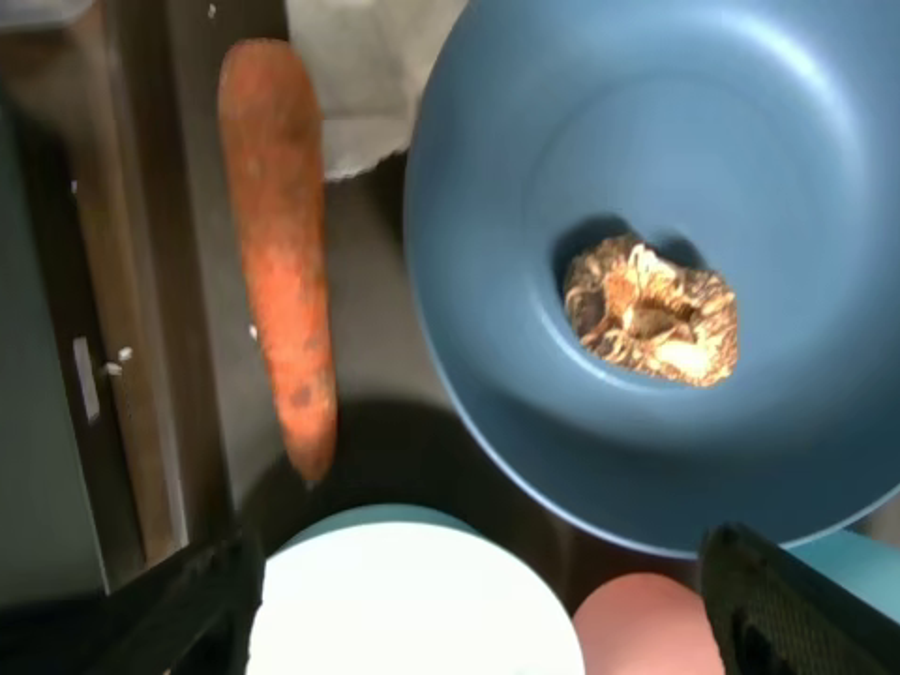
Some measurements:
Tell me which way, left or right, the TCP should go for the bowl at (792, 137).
right

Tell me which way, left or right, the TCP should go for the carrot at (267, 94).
left

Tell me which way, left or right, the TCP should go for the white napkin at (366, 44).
left

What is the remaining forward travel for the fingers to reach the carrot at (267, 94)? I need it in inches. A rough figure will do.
4 inches

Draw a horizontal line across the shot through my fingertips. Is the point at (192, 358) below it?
no

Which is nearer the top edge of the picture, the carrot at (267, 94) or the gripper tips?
the carrot at (267, 94)

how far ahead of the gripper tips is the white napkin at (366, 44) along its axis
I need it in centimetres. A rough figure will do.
15 centimetres

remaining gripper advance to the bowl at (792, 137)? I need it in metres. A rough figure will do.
0.17 metres

